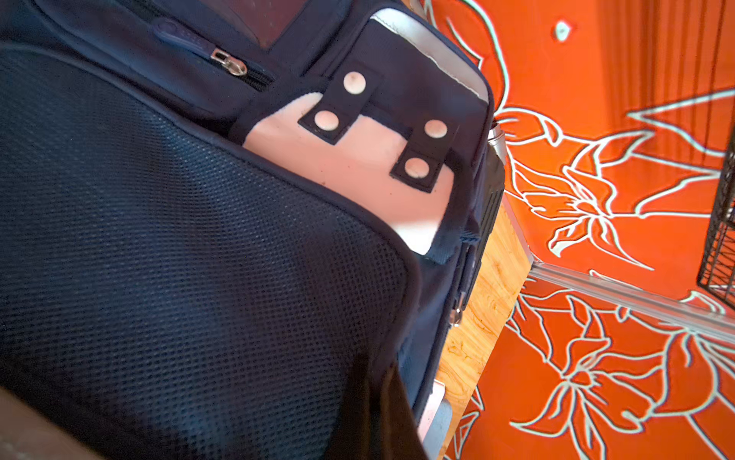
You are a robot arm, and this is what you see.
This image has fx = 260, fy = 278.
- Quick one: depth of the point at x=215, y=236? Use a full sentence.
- The point at x=215, y=236 has a depth from the camera of 9.9 centimeters.
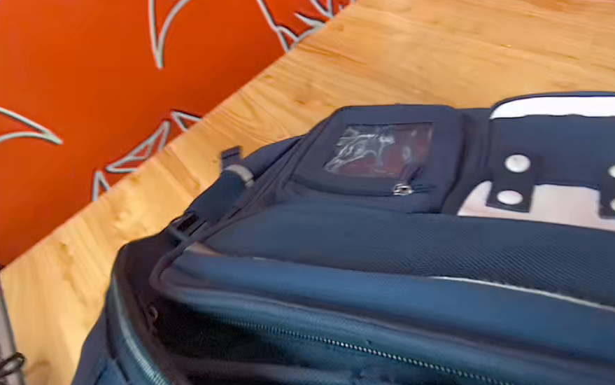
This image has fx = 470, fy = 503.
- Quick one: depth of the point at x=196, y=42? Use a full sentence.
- The point at x=196, y=42 has a depth from the camera of 67.2 centimeters.
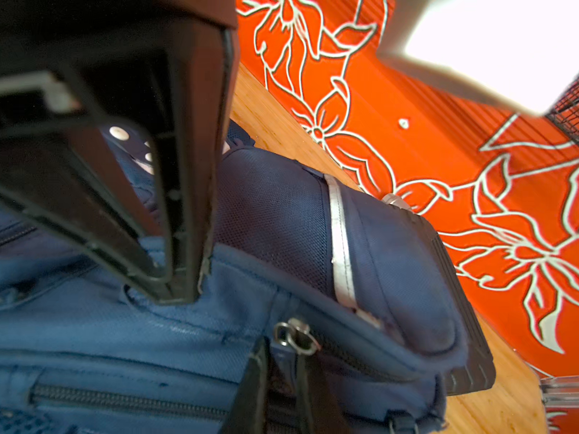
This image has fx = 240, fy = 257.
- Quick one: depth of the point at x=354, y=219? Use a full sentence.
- The point at x=354, y=219 has a depth from the camera of 15.8 centimeters.
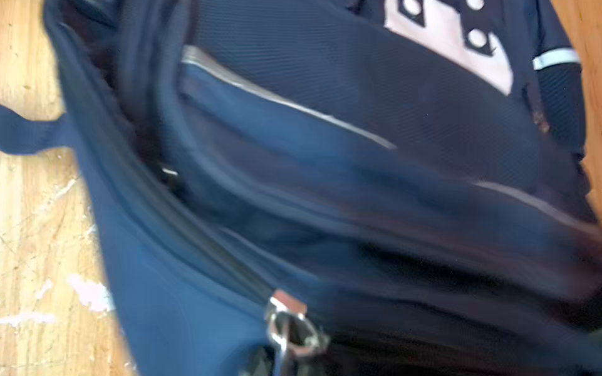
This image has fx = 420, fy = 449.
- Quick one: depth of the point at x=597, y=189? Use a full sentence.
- The point at x=597, y=189 has a depth from the camera of 45.7 centimeters.
